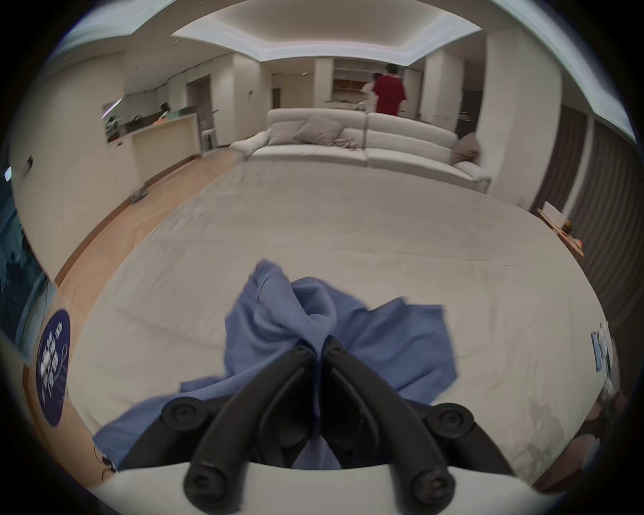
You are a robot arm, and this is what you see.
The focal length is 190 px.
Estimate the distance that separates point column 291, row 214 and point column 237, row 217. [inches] Around 5.6 inches.
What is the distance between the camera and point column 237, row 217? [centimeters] Around 45.4 centimeters.
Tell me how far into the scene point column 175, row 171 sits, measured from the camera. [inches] Around 99.3 inches.
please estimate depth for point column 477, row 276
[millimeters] Around 324 millimeters.
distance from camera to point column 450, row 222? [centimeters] Around 47.5 centimeters.
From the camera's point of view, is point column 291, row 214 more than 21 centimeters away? Yes.
